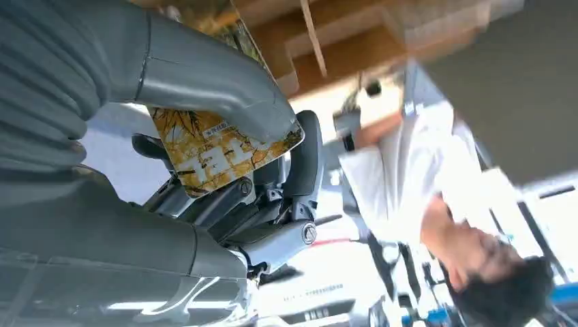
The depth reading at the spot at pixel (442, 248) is 67.5 cm.
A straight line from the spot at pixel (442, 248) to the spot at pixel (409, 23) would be 63.3 cm long.
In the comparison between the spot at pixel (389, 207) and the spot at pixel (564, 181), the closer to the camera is the spot at pixel (564, 181).
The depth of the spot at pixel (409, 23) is 18.0 cm.
